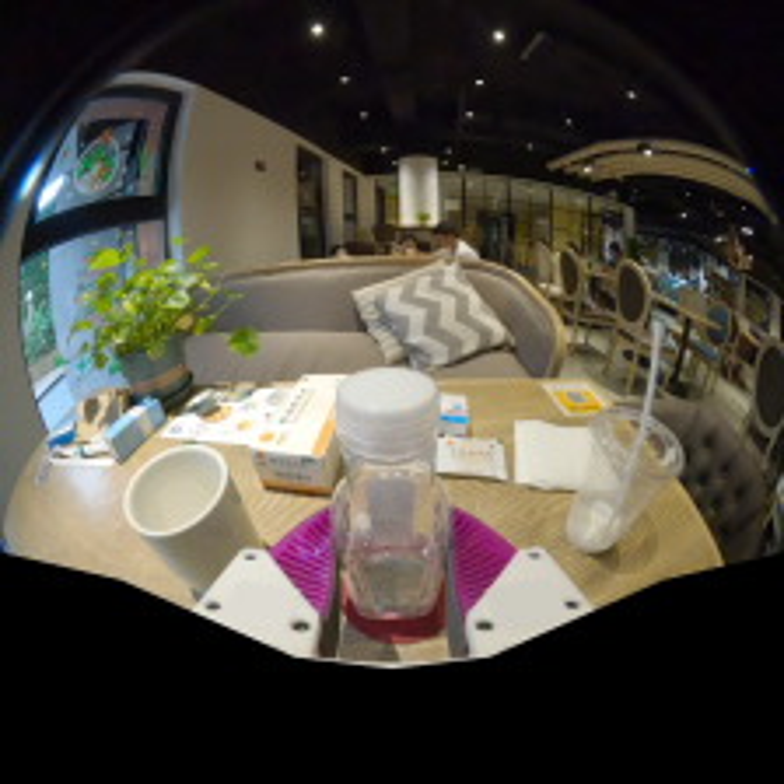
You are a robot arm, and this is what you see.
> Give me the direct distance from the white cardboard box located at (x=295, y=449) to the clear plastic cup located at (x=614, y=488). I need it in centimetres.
26 centimetres
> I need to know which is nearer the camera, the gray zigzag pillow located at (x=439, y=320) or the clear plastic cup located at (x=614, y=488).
the clear plastic cup
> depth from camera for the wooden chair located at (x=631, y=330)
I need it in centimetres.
168 centimetres
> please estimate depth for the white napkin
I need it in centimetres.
31 centimetres
